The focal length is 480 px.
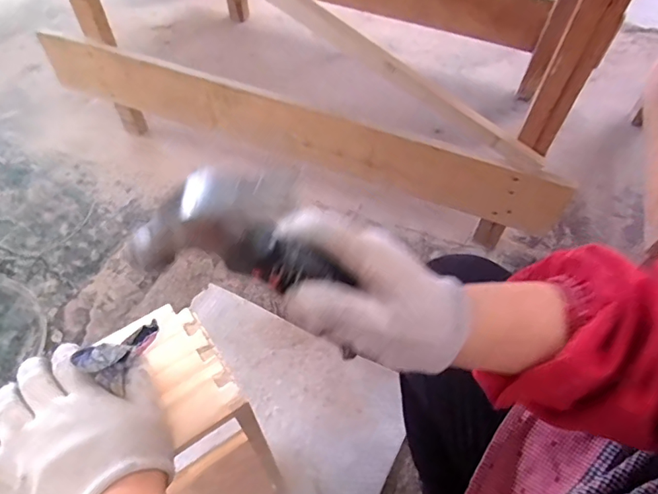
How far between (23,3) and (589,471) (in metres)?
1.701

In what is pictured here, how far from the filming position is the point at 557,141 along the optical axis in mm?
1193

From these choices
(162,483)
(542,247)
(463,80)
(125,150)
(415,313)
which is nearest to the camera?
(415,313)

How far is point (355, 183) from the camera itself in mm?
1014

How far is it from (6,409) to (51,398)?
3.0 centimetres

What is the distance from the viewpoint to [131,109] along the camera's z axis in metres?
1.058

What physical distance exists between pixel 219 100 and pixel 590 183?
0.876 m

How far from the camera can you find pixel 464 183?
0.846 meters

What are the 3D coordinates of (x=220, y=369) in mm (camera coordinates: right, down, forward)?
(-88, 100, 386)

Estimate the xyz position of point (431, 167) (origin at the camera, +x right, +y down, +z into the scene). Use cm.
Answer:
(18.2, -14.2, 84.5)

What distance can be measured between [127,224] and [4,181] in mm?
298

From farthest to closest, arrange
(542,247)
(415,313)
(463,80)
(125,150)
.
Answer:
1. (463,80)
2. (125,150)
3. (542,247)
4. (415,313)

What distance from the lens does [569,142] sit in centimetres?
120.3

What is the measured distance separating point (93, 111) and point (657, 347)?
4.159ft

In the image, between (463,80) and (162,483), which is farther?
(463,80)

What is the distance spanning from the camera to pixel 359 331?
257 mm

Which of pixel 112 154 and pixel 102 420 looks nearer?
pixel 102 420

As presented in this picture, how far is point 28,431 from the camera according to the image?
0.315 metres

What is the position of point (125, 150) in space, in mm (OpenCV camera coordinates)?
(-473, -225, 1103)

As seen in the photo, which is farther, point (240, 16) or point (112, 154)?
point (240, 16)

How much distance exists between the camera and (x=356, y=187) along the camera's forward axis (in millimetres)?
1018

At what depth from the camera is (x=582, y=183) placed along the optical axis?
1.129m

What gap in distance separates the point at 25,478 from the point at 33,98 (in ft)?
3.861
